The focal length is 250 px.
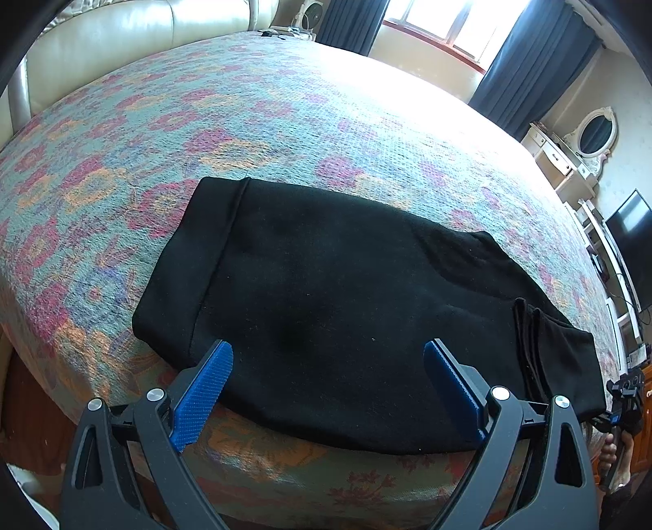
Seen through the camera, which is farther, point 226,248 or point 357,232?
point 357,232

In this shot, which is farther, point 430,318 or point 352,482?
point 430,318

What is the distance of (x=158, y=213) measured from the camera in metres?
0.19

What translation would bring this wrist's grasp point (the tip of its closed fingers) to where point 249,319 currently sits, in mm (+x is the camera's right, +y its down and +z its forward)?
(-48, -6, 18)

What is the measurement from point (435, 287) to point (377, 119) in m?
0.40

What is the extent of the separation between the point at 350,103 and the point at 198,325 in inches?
20.52

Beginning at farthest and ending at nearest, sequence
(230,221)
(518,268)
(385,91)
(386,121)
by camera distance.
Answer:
(385,91) > (386,121) > (518,268) > (230,221)

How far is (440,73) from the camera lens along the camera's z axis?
2.01m

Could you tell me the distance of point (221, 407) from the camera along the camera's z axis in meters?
0.13

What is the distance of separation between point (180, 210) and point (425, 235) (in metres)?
0.23

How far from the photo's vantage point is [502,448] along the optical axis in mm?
41

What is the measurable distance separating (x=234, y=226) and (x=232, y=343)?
0.283 ft

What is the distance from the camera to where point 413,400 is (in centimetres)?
15.5

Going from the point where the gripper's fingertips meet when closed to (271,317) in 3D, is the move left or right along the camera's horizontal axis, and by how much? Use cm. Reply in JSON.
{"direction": "left", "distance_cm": 3.5}

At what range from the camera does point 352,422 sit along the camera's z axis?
0.14 meters

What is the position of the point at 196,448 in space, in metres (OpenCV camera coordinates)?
(-0.082, 0.109, 0.112)

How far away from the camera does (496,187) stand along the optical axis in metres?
0.46

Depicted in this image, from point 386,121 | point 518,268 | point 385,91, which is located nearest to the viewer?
point 518,268

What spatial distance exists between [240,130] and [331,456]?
377mm

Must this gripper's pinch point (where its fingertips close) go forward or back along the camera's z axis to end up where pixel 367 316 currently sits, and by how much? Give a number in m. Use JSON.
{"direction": "forward", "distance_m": 0.046}

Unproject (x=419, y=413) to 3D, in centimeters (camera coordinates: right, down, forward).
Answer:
(6.5, 9.9, 14.9)

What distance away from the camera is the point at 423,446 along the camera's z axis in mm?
135

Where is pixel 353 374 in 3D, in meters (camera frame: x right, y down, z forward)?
(0.017, 0.066, 0.154)

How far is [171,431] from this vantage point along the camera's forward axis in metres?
0.05

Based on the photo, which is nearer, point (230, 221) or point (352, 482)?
point (352, 482)

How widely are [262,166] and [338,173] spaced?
0.299 feet

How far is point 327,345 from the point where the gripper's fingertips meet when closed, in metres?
0.03
